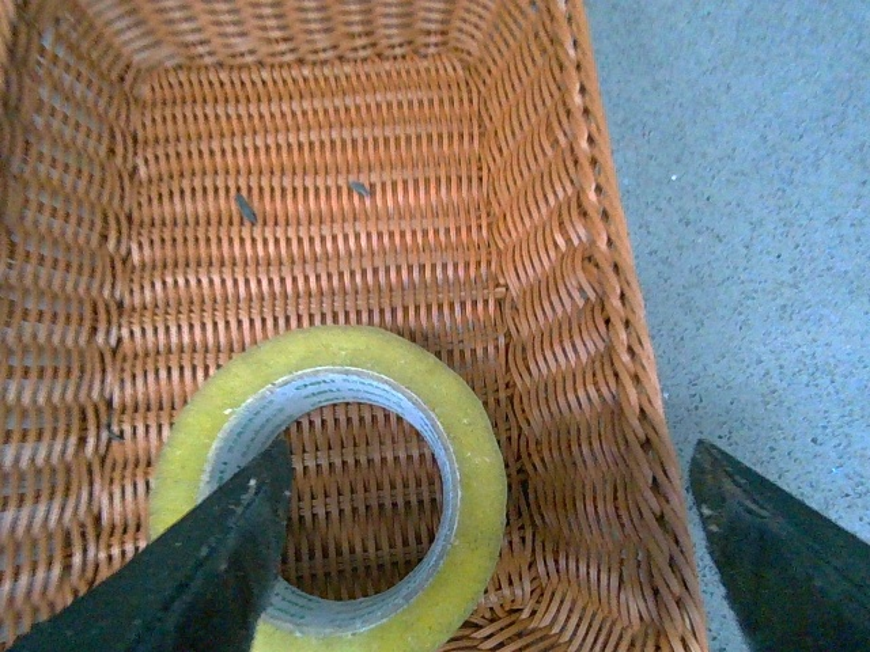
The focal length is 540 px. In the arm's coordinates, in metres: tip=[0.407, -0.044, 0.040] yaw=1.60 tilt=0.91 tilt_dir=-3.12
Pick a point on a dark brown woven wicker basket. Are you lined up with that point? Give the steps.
Dark brown woven wicker basket: at (451, 112)
Where the gripper would land if it went straight down: (455, 491)
Error right in the picture: about -0.001 m
Error up in the picture: about 0.181 m
Picture right, in the arm's axes = (cos(yaw), sin(yaw)) = (cos(1.60), sin(1.60)) = (-0.029, 1.000)
Picture up, in the arm's axes = (-sin(yaw), cos(yaw)) = (-1.000, -0.029)
Move = error right * picture right + error up * picture up = -0.001 * (-0.029, 1.000) + 0.181 * (-1.000, -0.029) = (-0.181, -0.006) m
Goal = tip + move = (0.407, -0.044) + (-0.181, -0.006) = (0.226, -0.050) m
Distance to move = sqrt((-0.181)^2 + (-0.006)^2) = 0.181 m
Lined up (within 0.02 m)? 0.181 >= 0.02, so no
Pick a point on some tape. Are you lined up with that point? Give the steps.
Tape: at (306, 370)
Where the gripper would land if it went straight down: (455, 491)
Error right in the picture: about -0.048 m
Error up in the picture: about 0.035 m
Picture right, in the arm's axes = (cos(yaw), sin(yaw)) = (cos(1.60), sin(1.60)) = (-0.029, 1.000)
Picture up, in the arm's axes = (-sin(yaw), cos(yaw)) = (-1.000, -0.029)
Move = error right * picture right + error up * picture up = -0.048 * (-0.029, 1.000) + 0.035 * (-1.000, -0.029) = (-0.034, -0.049) m
Goal = tip + move = (0.407, -0.044) + (-0.034, -0.049) = (0.373, -0.093) m
Distance to move = sqrt((-0.034)^2 + (-0.049)^2) = 0.060 m
Lined up (within 0.02 m)? 0.060 >= 0.02, so no
